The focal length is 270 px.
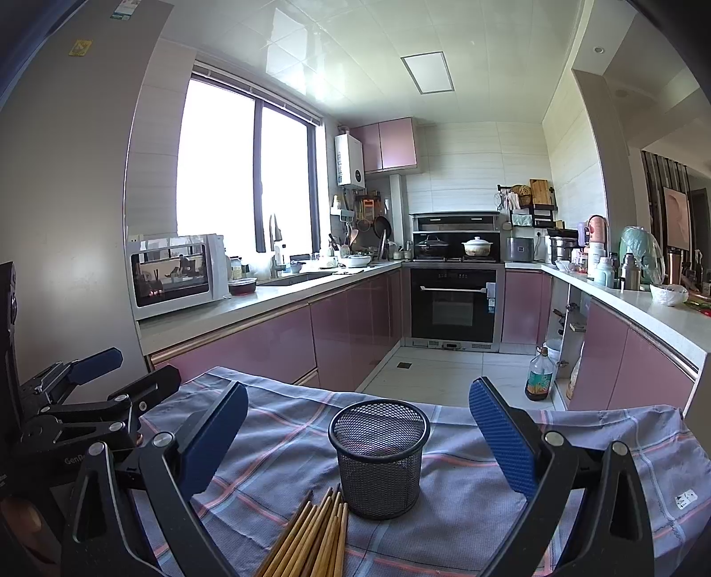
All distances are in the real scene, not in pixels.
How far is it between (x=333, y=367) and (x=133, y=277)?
3.417ft

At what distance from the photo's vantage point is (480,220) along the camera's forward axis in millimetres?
2408

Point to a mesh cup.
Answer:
[379, 457]

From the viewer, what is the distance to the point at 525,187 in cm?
213.6

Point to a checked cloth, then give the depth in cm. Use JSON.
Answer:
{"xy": [467, 502], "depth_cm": 21.0}

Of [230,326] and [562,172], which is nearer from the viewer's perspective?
[230,326]

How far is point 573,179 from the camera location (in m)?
1.479

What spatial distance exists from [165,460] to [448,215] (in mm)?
2832

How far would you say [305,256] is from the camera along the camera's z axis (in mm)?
2341

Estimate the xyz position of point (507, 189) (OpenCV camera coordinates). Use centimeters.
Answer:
(148.9, -117.2, 223.4)

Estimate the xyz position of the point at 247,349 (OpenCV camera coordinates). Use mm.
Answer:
(-363, 138, 844)

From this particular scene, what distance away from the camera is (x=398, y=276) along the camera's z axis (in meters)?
2.402

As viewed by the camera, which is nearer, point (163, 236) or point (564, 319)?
point (163, 236)

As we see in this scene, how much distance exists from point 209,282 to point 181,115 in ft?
3.335

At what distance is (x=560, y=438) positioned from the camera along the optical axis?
0.063 metres

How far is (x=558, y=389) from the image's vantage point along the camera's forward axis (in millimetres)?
1283

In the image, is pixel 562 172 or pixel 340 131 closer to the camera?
pixel 562 172

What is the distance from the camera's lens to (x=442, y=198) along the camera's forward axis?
2591mm

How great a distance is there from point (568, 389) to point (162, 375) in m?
1.743
